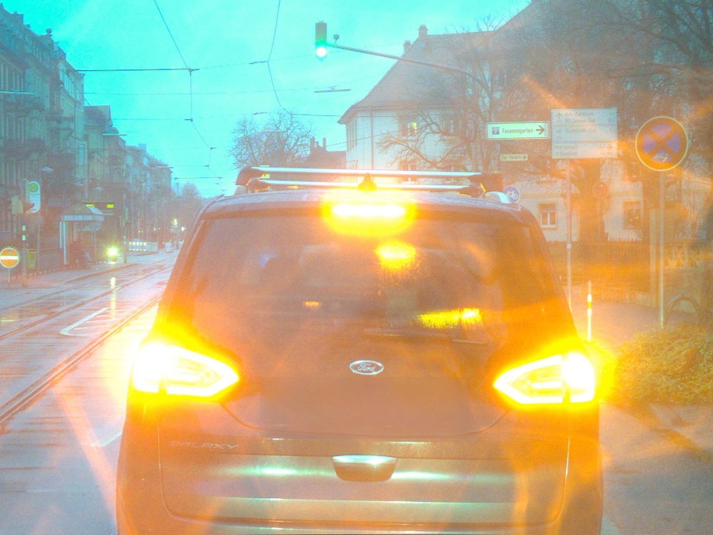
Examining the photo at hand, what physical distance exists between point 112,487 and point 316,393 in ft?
2.48

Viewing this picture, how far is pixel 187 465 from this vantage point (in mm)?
5262

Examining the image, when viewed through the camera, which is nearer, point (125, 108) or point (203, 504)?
point (203, 504)

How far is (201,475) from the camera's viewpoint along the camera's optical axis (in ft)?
16.9

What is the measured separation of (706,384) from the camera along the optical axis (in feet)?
47.3

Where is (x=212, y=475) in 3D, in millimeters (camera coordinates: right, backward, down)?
(-485, -5160, 699)

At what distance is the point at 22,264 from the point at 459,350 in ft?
141

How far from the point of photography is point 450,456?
202 inches

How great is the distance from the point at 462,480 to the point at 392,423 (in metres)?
0.30

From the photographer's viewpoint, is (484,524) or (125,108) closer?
(484,524)

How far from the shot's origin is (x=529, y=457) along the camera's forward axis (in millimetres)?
5149

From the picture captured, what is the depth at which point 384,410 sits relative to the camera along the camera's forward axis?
5225 millimetres

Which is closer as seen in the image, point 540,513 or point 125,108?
point 540,513

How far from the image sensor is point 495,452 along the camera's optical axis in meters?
5.11

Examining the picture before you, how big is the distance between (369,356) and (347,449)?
32cm

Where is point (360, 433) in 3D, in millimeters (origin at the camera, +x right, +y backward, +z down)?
(15, -5193, 559)

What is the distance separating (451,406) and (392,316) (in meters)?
0.36

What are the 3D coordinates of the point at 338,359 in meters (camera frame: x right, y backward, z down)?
(-0.06, -5.18, 0.31)

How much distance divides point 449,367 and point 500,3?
100 feet

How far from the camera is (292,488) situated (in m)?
5.13

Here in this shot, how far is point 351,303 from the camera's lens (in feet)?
17.0
